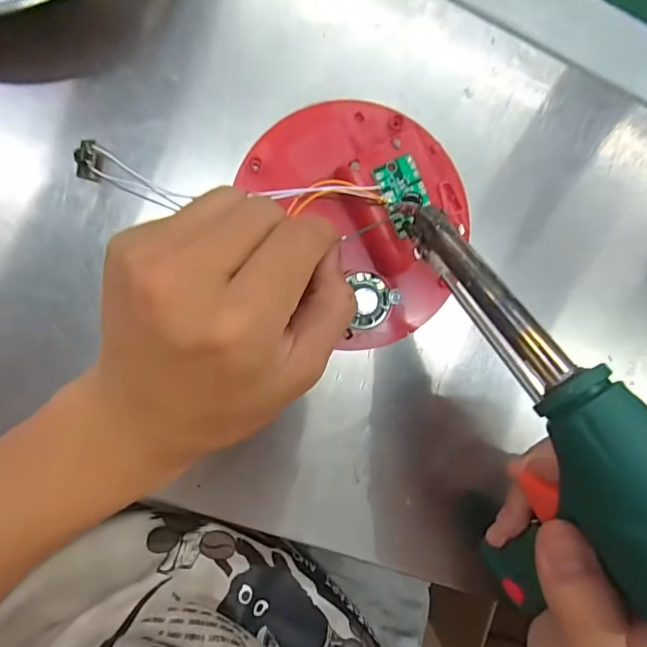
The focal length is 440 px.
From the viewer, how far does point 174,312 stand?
14.1 cm

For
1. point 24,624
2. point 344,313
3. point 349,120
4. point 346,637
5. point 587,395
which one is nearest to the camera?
point 587,395

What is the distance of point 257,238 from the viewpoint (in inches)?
6.28

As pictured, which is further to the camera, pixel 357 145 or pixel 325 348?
pixel 357 145

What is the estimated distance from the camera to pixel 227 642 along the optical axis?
24.9cm

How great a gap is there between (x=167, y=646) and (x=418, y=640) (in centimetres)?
24.8

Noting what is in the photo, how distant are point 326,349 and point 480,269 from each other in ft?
0.225

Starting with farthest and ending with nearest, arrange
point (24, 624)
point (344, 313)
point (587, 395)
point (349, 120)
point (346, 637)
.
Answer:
1. point (346, 637)
2. point (24, 624)
3. point (349, 120)
4. point (344, 313)
5. point (587, 395)

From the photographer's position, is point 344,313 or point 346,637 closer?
point 344,313

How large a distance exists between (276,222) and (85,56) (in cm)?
19.3

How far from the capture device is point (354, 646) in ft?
1.026

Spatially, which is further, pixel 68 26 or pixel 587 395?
pixel 68 26

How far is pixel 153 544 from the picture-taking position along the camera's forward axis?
0.286 m

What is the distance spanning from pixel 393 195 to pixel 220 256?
3.83 inches

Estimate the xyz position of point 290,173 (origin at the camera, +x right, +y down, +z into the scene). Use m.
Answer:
(-0.016, -0.075, 0.221)

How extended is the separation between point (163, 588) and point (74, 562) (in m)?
0.057

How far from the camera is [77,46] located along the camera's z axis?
0.251 meters

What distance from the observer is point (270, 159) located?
218 mm

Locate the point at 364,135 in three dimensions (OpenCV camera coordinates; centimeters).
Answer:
(2.1, -9.5, 22.5)

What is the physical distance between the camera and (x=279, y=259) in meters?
0.153

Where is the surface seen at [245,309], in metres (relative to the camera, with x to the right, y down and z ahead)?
(-0.025, -0.004, 0.140)

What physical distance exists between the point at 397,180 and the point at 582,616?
7.27 inches

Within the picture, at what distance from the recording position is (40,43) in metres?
0.239
